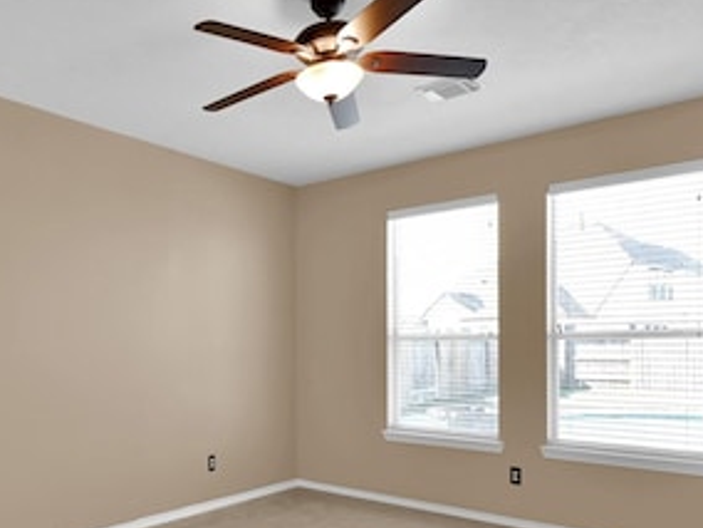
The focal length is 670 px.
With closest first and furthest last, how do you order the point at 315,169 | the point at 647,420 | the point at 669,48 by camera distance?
the point at 669,48, the point at 647,420, the point at 315,169

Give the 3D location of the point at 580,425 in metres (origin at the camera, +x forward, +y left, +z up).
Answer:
(4.66, -1.46, -1.09)

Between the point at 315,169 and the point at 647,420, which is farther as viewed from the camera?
the point at 315,169

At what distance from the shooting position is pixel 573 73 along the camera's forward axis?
3968mm

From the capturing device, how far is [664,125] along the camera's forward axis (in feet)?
15.0

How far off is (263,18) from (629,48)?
1.83 m

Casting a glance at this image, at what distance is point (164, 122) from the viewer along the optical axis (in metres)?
4.32

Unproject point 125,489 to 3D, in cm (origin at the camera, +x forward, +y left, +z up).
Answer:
(419, 155, -153)

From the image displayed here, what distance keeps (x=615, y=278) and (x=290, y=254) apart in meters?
2.62

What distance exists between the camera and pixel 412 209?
216 inches

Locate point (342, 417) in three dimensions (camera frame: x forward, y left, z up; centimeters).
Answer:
(566, 11, -132)

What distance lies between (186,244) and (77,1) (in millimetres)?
2337

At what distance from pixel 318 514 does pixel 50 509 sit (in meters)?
1.99

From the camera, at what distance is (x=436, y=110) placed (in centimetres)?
436

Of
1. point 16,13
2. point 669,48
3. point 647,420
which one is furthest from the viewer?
point 647,420

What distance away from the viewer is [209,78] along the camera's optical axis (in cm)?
367

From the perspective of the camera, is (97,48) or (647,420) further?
(647,420)

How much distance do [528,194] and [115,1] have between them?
3104 millimetres

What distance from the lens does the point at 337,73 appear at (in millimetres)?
2808

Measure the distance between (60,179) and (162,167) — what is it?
35.7 inches

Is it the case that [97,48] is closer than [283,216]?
Yes

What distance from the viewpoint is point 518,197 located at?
5008 mm

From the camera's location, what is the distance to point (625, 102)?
4.48 metres
